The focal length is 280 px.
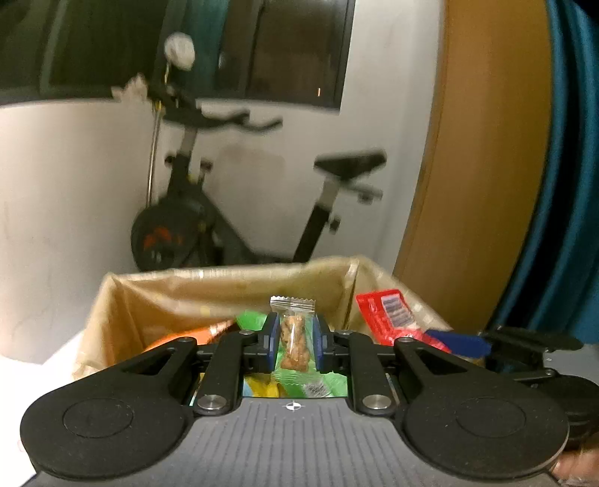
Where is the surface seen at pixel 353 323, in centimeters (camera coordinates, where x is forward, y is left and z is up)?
(32.1, -6.4, -8.4)

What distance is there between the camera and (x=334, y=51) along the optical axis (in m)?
1.031

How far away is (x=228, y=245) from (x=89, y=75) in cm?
96.4

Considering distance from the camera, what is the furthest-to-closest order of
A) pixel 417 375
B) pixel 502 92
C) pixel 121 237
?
pixel 121 237
pixel 502 92
pixel 417 375

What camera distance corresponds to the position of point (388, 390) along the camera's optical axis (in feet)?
0.212

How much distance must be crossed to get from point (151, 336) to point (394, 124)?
1114 mm

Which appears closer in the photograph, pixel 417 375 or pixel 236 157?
pixel 417 375

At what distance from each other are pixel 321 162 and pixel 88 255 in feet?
3.269

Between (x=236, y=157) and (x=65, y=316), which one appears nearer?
(x=65, y=316)

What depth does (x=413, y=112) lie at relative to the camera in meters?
0.973

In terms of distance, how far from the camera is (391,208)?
1115 millimetres

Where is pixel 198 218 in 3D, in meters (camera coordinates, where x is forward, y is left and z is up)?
(1.003, 0.373, 0.125)

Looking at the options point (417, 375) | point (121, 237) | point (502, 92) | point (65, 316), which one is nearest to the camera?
point (417, 375)

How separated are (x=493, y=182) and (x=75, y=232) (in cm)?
137.2

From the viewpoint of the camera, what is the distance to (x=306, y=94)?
113.7 cm

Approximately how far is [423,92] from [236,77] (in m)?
0.891

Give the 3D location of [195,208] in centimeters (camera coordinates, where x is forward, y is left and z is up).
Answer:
(99.8, 38.3, 16.3)

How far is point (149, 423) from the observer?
0.048 meters

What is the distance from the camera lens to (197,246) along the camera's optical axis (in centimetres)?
104.2

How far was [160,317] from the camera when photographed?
243mm

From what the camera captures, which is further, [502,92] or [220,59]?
[220,59]

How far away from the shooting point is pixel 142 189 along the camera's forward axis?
1.178m

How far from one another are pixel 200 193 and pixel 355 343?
3.358 feet
